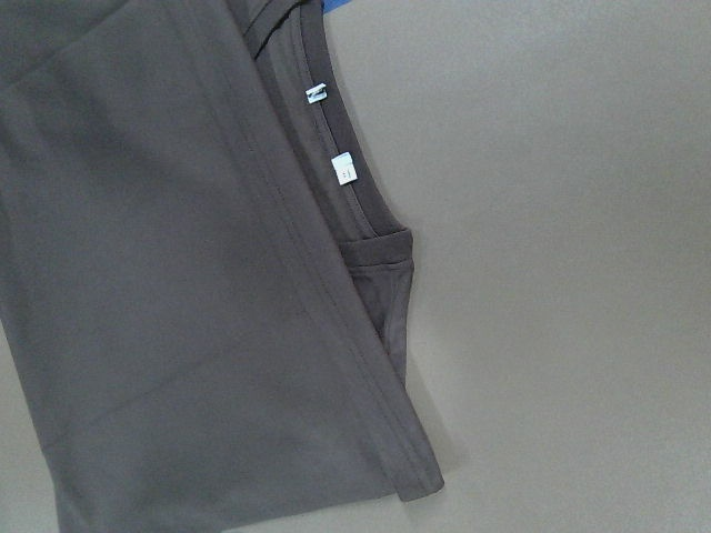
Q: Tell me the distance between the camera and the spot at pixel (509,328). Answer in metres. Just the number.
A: 0.305
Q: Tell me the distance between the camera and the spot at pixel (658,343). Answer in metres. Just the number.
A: 0.281
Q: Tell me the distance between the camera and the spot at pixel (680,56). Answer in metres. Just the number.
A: 0.274
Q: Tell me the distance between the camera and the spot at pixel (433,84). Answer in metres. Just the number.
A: 0.316
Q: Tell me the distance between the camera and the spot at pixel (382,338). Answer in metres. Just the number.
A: 0.329
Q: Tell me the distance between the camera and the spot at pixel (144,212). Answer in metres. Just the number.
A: 0.382
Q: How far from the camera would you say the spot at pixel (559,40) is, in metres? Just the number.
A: 0.293
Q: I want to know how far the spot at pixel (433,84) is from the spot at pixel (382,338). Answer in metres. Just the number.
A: 0.161
